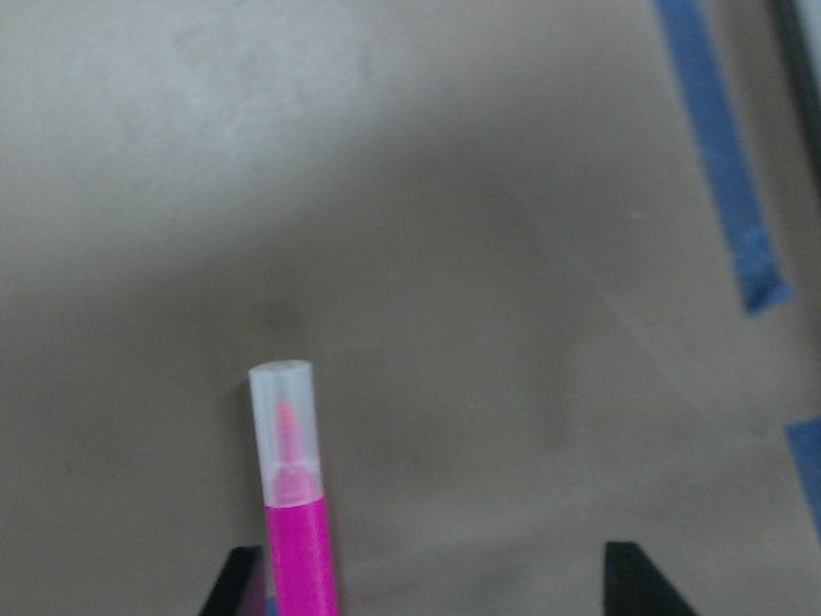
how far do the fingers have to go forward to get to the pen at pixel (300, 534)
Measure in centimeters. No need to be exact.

3

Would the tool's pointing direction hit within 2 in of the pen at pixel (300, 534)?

yes

